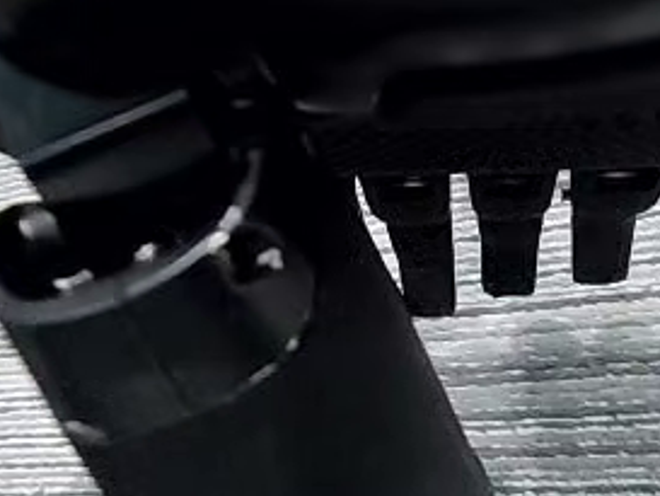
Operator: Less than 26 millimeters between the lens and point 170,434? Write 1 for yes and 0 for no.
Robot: 0
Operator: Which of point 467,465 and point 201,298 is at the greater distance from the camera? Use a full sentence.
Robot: Of the two, point 467,465 and point 201,298, the farther is point 467,465.
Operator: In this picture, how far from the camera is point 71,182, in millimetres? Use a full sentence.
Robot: The distance between the camera and point 71,182 comes out to 63 millimeters.
